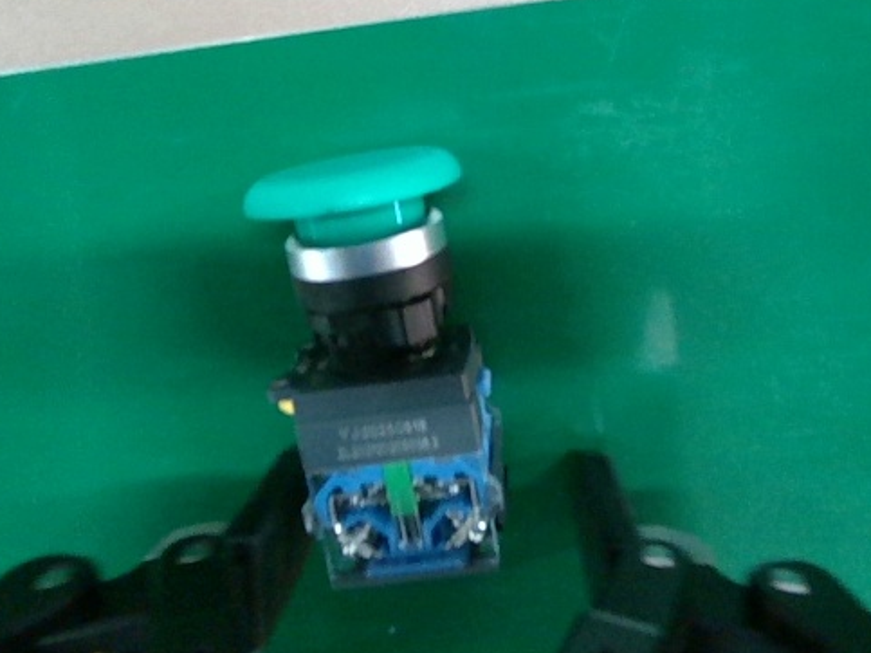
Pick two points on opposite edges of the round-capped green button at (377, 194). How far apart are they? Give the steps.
True size ~ 3.9 cm
Endpoints: (253, 219), (458, 178)
Size in the image = sqrt((458 - 253)**2 + (219 - 178)**2) = 209 px
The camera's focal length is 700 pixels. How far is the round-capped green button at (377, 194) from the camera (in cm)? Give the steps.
Depth = focal length * true size / size in the image = 700 * 3.9 / 209 = 13.1 cm
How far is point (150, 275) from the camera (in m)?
0.14
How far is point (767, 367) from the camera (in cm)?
14.4
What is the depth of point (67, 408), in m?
0.15
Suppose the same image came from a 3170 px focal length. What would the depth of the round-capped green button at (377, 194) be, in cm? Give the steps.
Depth = focal length * true size / size in the image = 3170 * 3.9 / 209 = 59.2 cm
